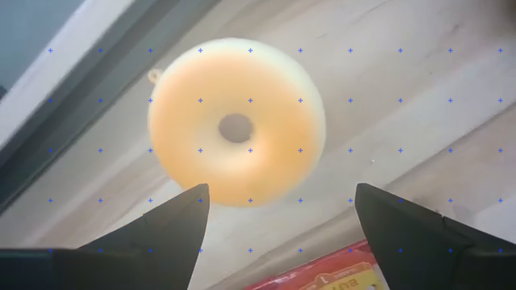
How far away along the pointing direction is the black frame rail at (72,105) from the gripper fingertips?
3.1cm
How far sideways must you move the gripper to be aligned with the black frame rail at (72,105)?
10.3cm to the left
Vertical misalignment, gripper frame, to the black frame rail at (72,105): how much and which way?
3.1cm up
